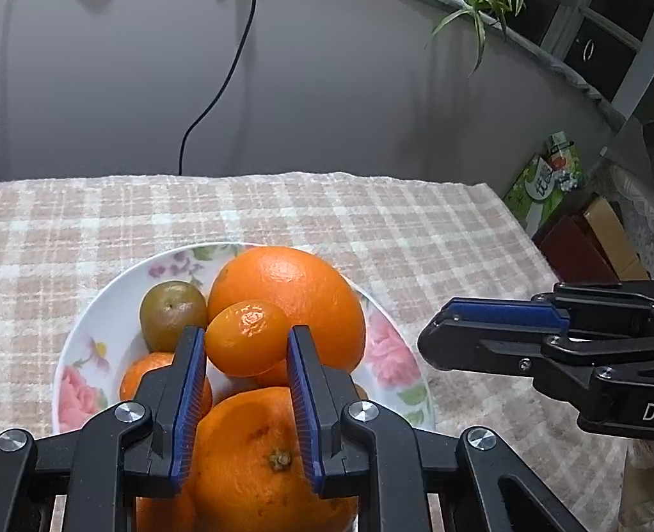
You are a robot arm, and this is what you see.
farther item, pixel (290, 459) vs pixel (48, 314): pixel (48, 314)
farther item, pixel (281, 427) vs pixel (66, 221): pixel (66, 221)
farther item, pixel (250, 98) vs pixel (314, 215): pixel (250, 98)
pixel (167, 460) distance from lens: 67 mm
